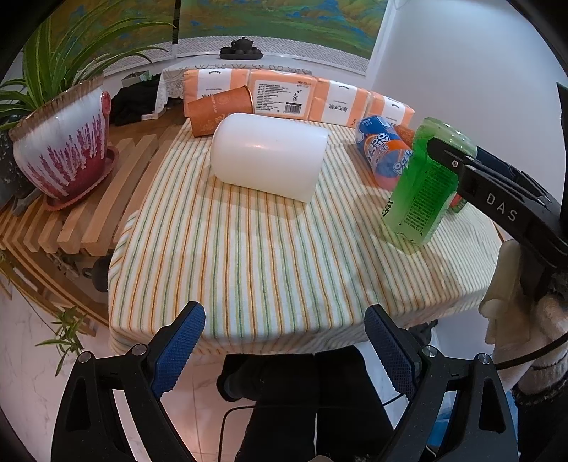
Q1. What's the straight distance from the point at (280, 336) over to the point at (198, 201)? In m, please.
A1. 0.142

Q2. What's the straight distance from the point at (125, 174) over to the point at (338, 161)? In m, please.
A2. 0.309

Q3. What's the straight distance from the point at (425, 124) over to the point at (445, 159)? In m, please.
A3. 0.046

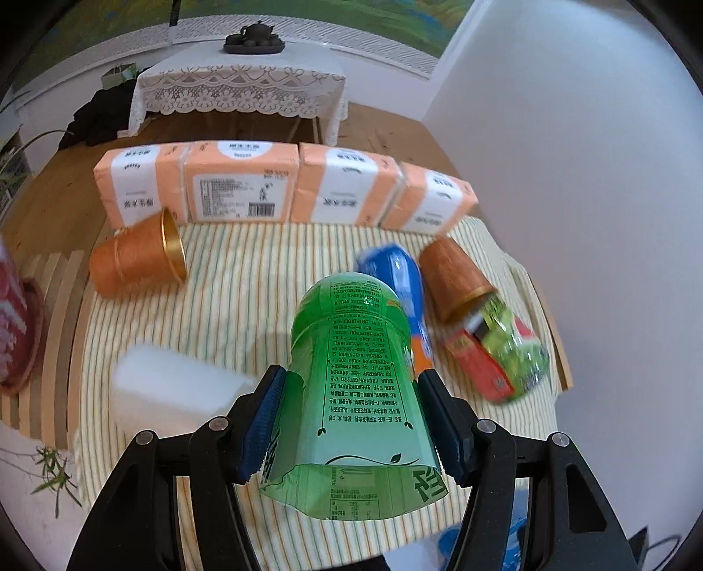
Q4. What's the straight distance from the point at (226, 189) over to the point at (294, 204)? In m, please.
A4. 0.076

Q5. What's the straight distance from the point at (440, 350) over to the point at (334, 232)? In m, please.
A5. 0.183

Q6. What's the straight distance from the point at (474, 383) over to the point at (521, 343)? In m, please.
A6. 0.064

